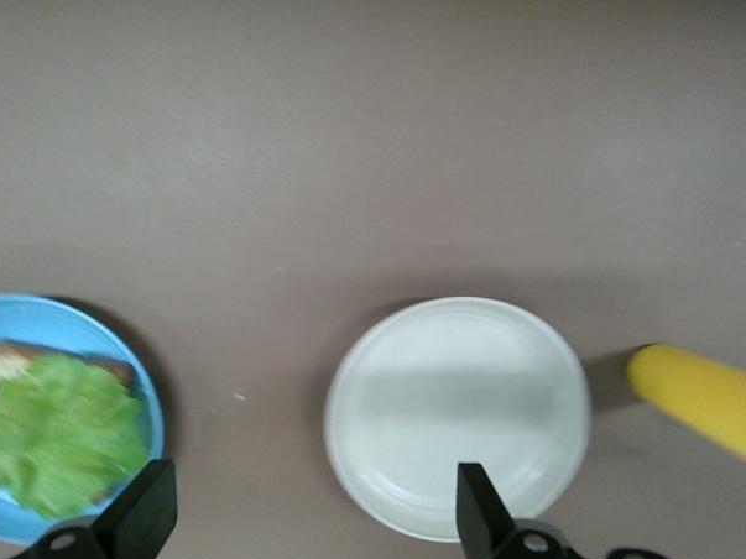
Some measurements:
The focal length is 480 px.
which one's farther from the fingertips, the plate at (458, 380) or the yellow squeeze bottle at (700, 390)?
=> yellow squeeze bottle
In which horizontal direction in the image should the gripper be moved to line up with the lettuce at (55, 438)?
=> left
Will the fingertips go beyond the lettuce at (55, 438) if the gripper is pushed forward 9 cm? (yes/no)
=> no
